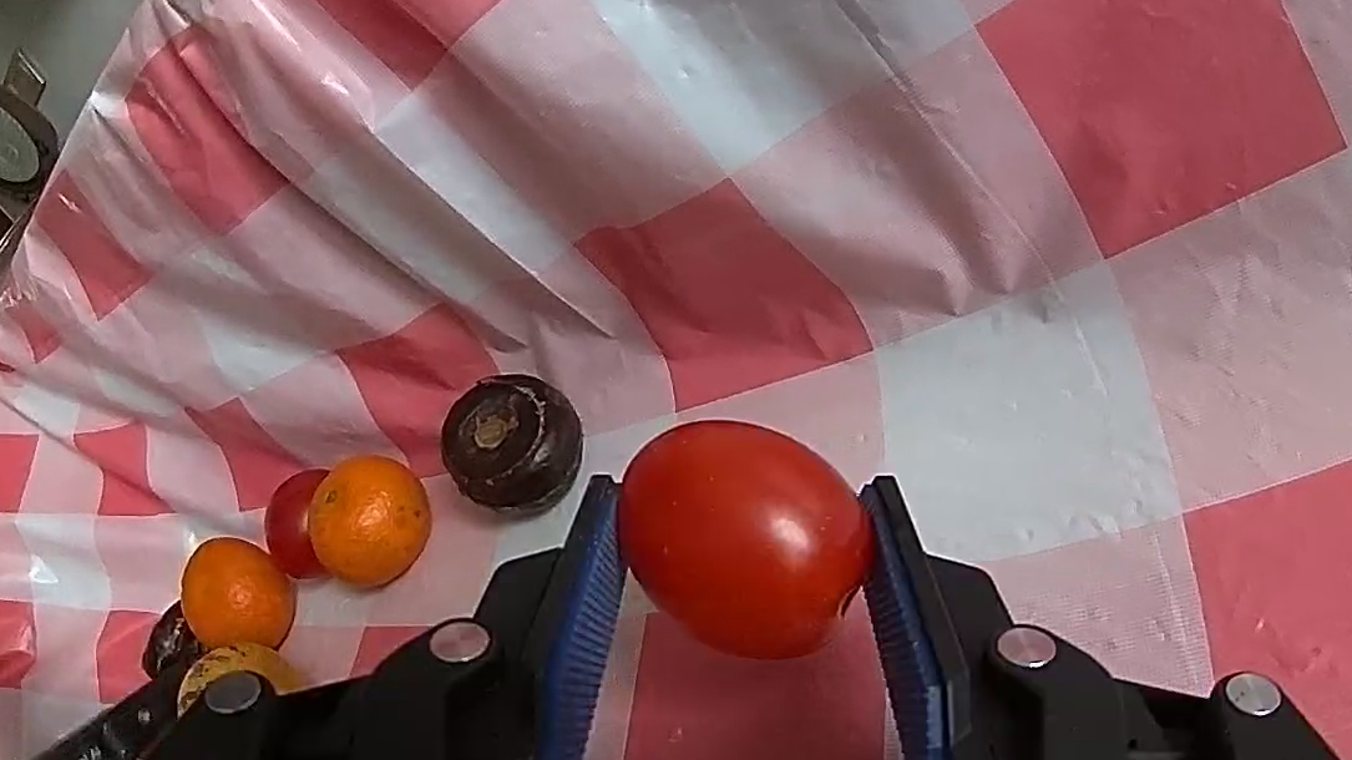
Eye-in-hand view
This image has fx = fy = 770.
Q: Pulled directly away from the camera, would the dark round fruit seen at (511, 442) lead the way ahead of the red fruit seen at (747, 538)?
A: yes
Q: Would a right-to-left scan of this photo reach the red fruit seen at (747, 538) before the dark round fruit seen at (511, 442)?
A: yes
Q: Setting something down next to the dark round fruit seen at (511, 442) but not between the dark round fruit seen at (511, 442) and the red fruit seen at (747, 538), which side of the dark round fruit seen at (511, 442) should it go, left or right?
A: left
